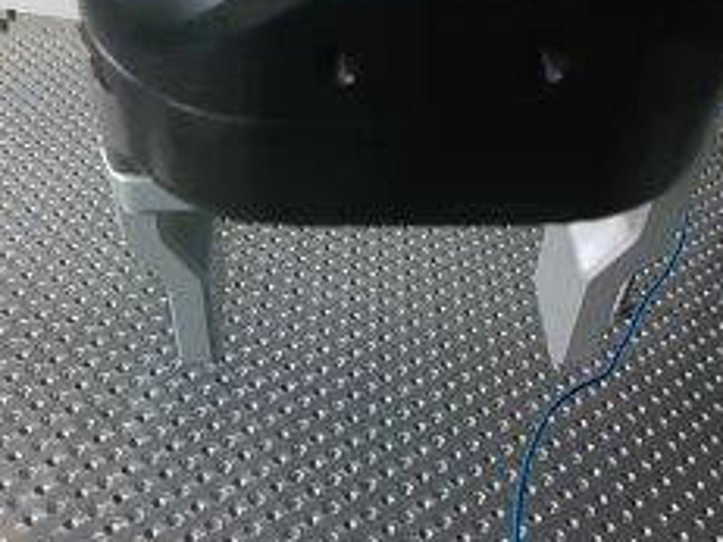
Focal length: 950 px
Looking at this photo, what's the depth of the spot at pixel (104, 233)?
26.6 inches
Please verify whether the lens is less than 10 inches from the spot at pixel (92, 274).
no
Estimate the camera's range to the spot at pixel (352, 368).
23.4 inches
